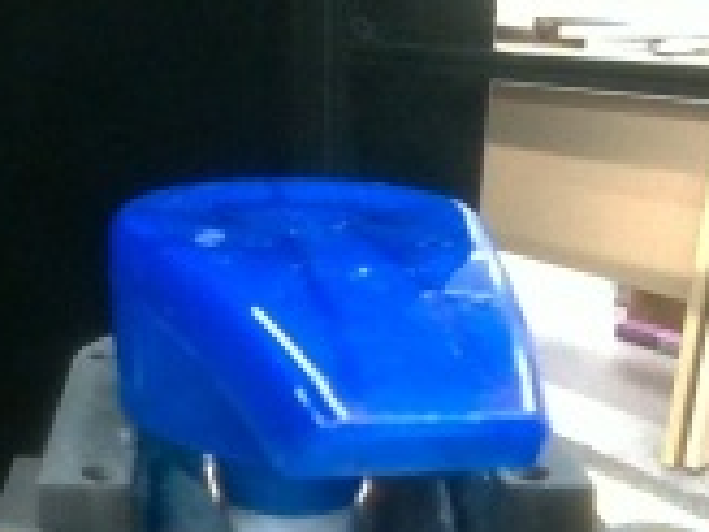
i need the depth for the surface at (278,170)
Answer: The distance from the camera to the surface at (278,170) is 1.550 m.
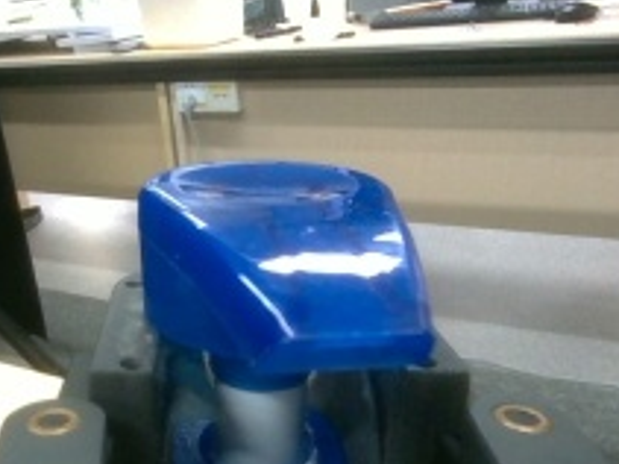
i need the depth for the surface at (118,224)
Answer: The distance from the camera to the surface at (118,224) is 2.485 m.
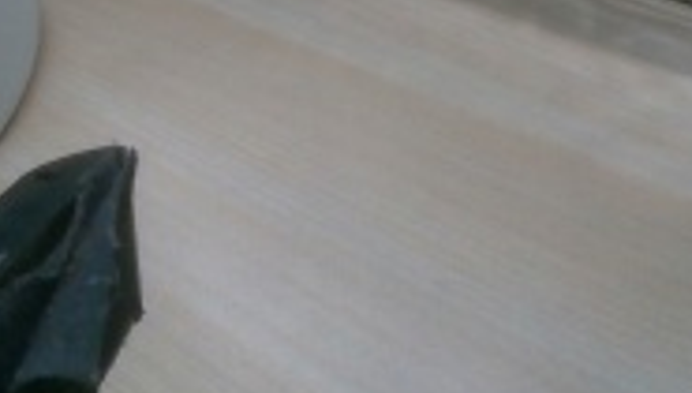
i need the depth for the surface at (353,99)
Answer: The distance from the camera to the surface at (353,99) is 0.219 m.
